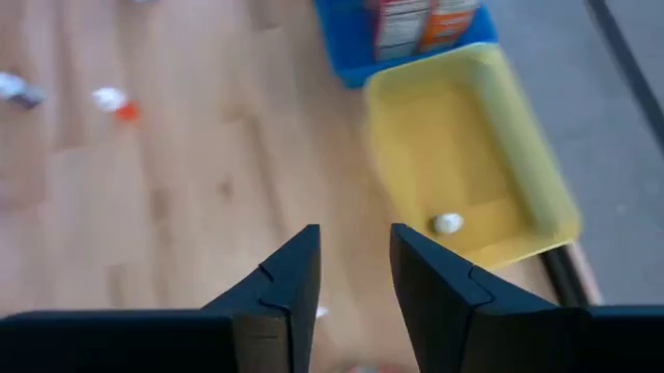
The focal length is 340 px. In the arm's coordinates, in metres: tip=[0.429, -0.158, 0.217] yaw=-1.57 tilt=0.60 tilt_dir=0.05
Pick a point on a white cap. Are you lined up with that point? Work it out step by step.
White cap: pixel (448, 222)
Where the gripper would land if lowered vertically: (348, 260)
Error right in the image ≈ 0.092 m
Error up in the image ≈ 0.035 m
Image right, in the arm's axes = (cos(yaw), sin(yaw)) = (cos(-1.57), sin(-1.57)) = (0.001, -1.000)
Image up, in the arm's axes = (-sin(yaw), cos(yaw)) = (1.000, 0.001)
Move = error right · image right + error up · image up = 0.092 · (0.001, -1.000) + 0.035 · (1.000, 0.001) = (0.035, -0.092) m
Goal = tip + move = (0.429, -0.158) + (0.035, -0.092) = (0.464, -0.250) m
Distance to move = √(0.035² + (-0.092)²) = 0.098 m
Lined up (within 0.02 m)? 0.098 ≥ 0.02, so no
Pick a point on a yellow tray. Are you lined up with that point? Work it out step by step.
Yellow tray: pixel (467, 164)
Where the gripper would land if lowered vertically: (348, 260)
Error right in the image ≈ 0.121 m
Error up in the image ≈ 0.097 m
Image right, in the arm's axes = (cos(yaw), sin(yaw)) = (cos(-1.57), sin(-1.57)) = (0.001, -1.000)
Image up, in the arm's axes = (-sin(yaw), cos(yaw)) = (1.000, 0.001)
Move = error right · image right + error up · image up = 0.121 · (0.001, -1.000) + 0.097 · (1.000, 0.001) = (0.097, -0.121) m
Goal = tip + move = (0.429, -0.158) + (0.097, -0.121) = (0.526, -0.279) m
Distance to move = √(0.097² + (-0.121)²) = 0.155 m
Lined up (within 0.02 m)? 0.155 ≥ 0.02, so no
